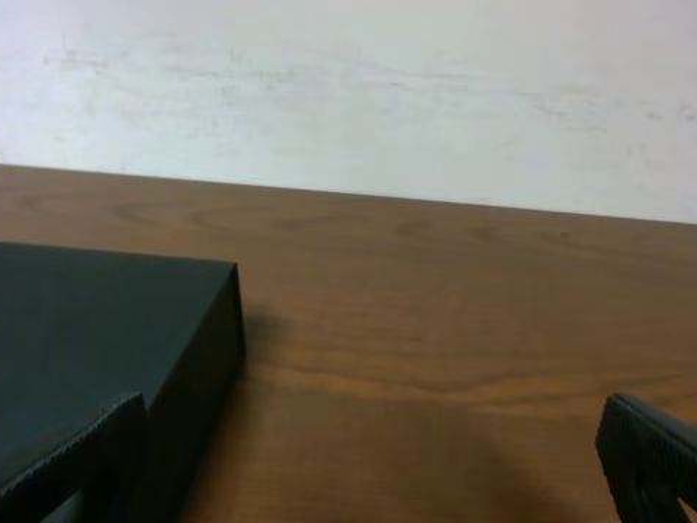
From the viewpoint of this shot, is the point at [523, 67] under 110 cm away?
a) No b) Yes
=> b) Yes
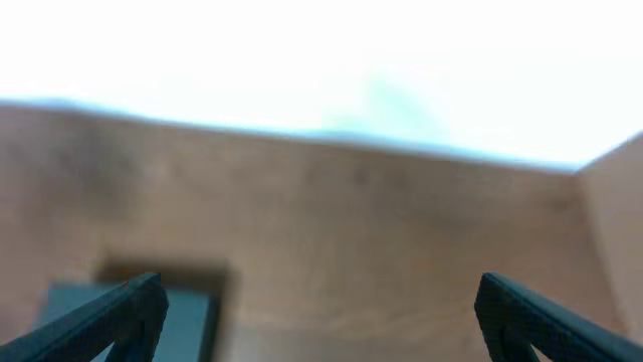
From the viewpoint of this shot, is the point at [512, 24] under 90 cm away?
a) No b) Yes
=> b) Yes
